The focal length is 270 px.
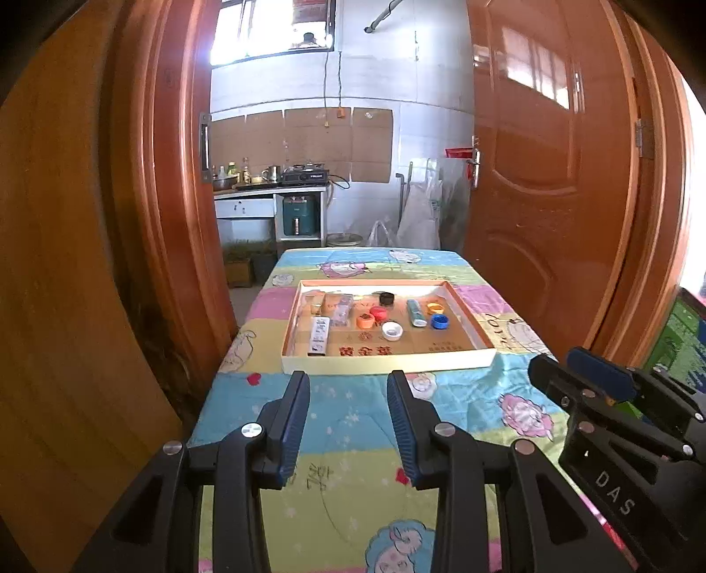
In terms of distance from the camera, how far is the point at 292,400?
0.318ft

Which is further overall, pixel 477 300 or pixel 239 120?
pixel 239 120

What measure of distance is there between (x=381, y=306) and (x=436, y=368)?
183 millimetres

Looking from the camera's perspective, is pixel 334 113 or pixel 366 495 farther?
pixel 334 113

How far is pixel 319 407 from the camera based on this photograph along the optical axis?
30.4 centimetres

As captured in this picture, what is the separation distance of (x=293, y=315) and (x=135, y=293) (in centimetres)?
24.8

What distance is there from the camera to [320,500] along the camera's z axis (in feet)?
0.670

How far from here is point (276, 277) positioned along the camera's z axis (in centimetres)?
62.3

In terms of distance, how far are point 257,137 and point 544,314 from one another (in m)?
2.325

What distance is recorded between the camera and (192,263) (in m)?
0.297

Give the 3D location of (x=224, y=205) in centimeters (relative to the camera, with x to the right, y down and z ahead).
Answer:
(-88.3, -71.9, 165.5)

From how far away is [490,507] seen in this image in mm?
184

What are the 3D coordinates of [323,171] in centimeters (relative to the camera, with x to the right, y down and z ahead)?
(-17.6, -89.7, 161.3)

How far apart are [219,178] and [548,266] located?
203.0 cm

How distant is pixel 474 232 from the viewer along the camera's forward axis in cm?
112.4

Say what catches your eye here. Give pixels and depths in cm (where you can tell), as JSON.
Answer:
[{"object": "black cap", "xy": [387, 298], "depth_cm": 51.4}, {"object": "white cap", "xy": [392, 331], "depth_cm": 42.0}, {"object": "teal tube", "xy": [416, 312], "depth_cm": 45.7}, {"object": "shallow cardboard tray", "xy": [388, 365]}, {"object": "white box", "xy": [320, 335], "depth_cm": 39.8}, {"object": "cartoon-print cloth", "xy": [353, 419], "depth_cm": 29.1}]

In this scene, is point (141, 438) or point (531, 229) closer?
point (141, 438)

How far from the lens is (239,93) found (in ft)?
5.348
